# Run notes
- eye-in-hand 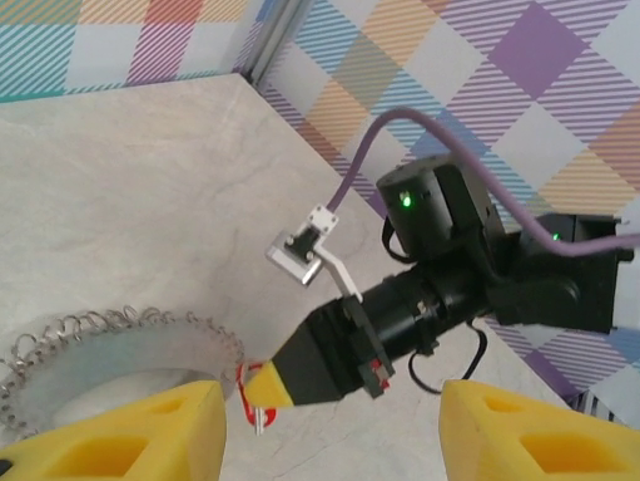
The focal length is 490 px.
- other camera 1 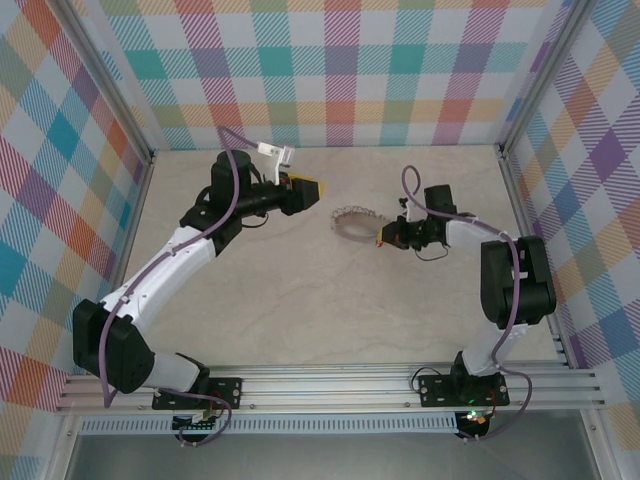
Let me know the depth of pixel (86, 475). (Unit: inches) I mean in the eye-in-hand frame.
2.9
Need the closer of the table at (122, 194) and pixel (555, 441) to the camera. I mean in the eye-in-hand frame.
pixel (555, 441)
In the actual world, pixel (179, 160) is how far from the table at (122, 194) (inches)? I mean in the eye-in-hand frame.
3.8
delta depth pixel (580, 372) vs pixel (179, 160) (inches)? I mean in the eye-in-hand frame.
5.4
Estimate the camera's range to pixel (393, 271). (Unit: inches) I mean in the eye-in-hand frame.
26.4
